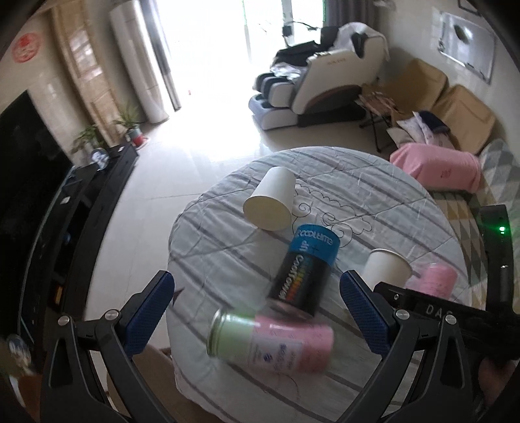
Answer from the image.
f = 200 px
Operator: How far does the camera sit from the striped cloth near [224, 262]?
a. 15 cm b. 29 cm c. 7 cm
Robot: b. 29 cm
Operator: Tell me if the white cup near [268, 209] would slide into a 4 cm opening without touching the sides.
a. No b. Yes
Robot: a. No
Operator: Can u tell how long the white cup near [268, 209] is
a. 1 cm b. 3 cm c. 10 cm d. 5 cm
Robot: c. 10 cm
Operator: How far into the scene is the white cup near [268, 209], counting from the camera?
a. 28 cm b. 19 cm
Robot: a. 28 cm
